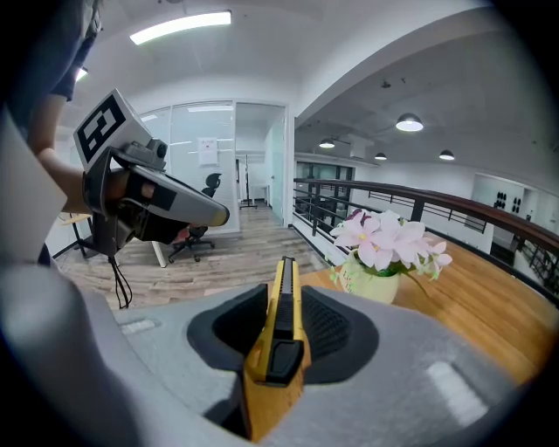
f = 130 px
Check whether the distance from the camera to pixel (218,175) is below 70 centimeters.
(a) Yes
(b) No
b
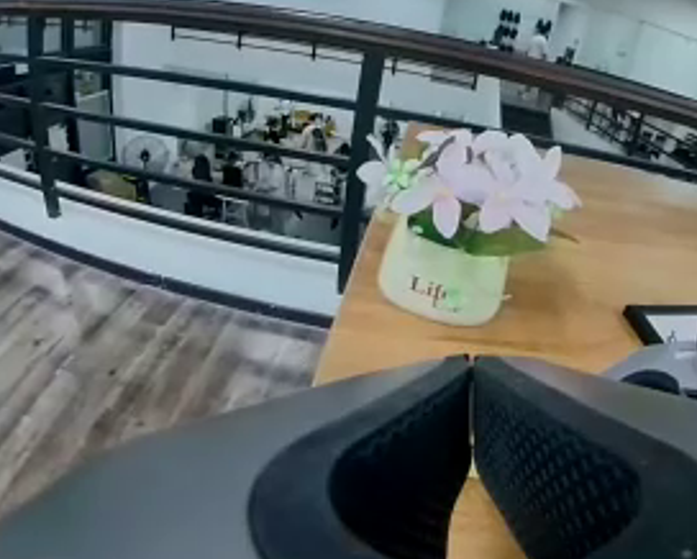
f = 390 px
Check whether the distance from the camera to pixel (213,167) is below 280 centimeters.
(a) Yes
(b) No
b
